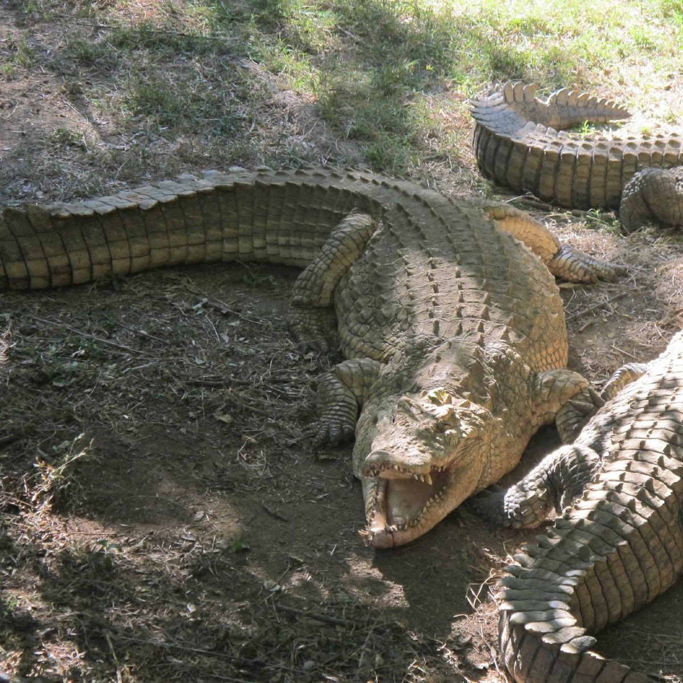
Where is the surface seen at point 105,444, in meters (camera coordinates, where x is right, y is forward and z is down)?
(-1.12, 3.86, 0.49)

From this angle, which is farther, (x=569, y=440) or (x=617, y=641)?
(x=569, y=440)

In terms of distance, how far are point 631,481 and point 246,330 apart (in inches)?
96.4

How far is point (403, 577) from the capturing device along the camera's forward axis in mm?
3375

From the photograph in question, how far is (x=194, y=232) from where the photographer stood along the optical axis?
208 inches

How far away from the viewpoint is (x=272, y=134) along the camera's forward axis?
6746 millimetres

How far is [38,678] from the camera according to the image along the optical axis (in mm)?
2717

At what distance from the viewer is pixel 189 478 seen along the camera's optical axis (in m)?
3.77

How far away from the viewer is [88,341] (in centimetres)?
457

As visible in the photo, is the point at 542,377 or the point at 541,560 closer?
the point at 541,560

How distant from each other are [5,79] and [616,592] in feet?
20.2

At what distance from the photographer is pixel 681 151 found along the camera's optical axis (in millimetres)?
6355

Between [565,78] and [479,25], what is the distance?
46.5 inches

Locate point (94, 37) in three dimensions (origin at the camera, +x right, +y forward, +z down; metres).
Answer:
(-2.25, 7.41, -2.76)

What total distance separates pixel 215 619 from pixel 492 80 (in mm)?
6373

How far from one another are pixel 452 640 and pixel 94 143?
4.74 m

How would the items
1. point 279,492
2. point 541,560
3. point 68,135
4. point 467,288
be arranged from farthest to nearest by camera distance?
point 68,135 → point 467,288 → point 279,492 → point 541,560

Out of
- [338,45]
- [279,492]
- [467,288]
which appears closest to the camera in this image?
[279,492]

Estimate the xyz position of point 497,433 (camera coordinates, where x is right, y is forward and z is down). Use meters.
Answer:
(0.74, 3.88, 0.44)

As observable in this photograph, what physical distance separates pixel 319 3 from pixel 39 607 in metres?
7.18

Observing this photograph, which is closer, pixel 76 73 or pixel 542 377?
pixel 542 377

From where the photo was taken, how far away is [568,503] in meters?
3.52

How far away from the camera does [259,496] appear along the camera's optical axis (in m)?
3.73
